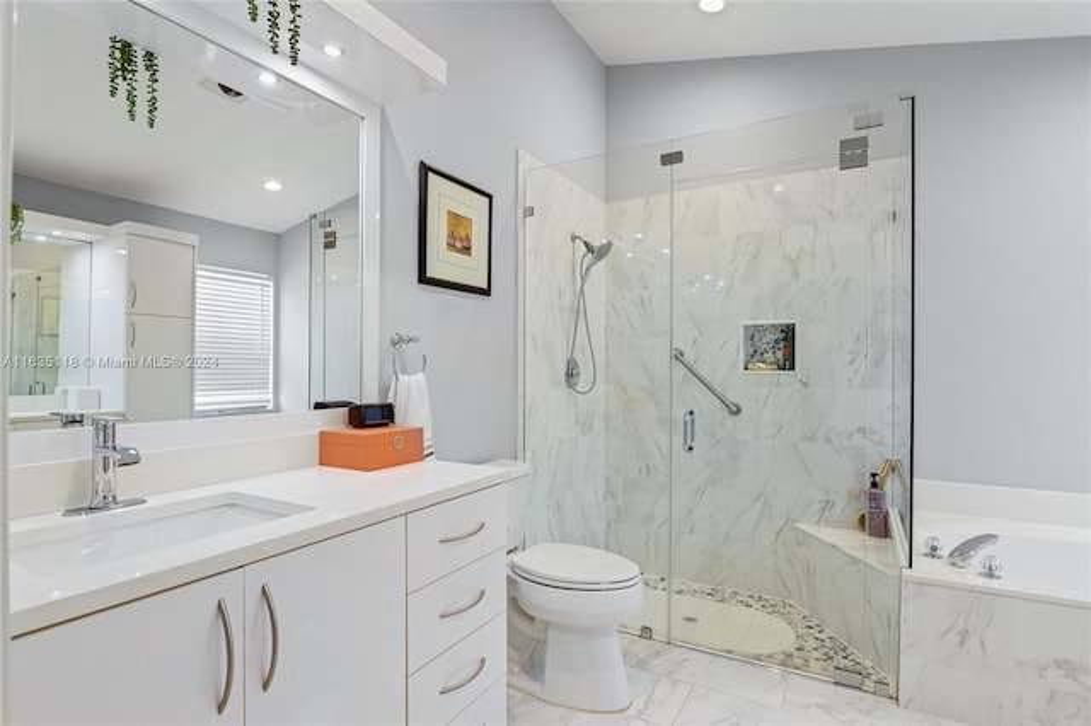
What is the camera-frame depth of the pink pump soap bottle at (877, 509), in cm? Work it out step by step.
Edge pixels: (876, 472), (876, 537)
Real span parallel to the image plane ~ 25.6 cm
Span in the image = 537 - 472 = 65 px
Focal length ~ 600 px
Distance from the camera = focal length * real span / span in the image = 600 * 25.6 / 65 = 236.3 cm
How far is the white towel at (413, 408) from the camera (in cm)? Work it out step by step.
Edge pixels: (415, 373), (426, 456)
Real span parallel to the image plane ~ 26.3 cm
Span in the image = sqrt((426 - 415)**2 + (456 - 373)**2) = 84 px
Distance from the camera = focal length * real span / span in the image = 600 * 26.3 / 84 = 187.9 cm
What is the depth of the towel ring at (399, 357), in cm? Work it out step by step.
Edge pixels: (398, 332), (398, 378)
Real span parallel to the image plane ~ 15.3 cm
Span in the image = 378 - 332 = 46 px
Distance from the camera = focal length * real span / span in the image = 600 * 15.3 / 46 = 199.6 cm
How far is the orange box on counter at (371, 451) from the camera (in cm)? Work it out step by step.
Edge pixels: (318, 451), (423, 446)
Real span parallel to the image plane ~ 29.0 cm
Span in the image = sqrt((423 - 318)**2 + (451 - 446)**2) = 105 px
Distance from the camera = focal length * real span / span in the image = 600 * 29.0 / 105 = 165.7 cm
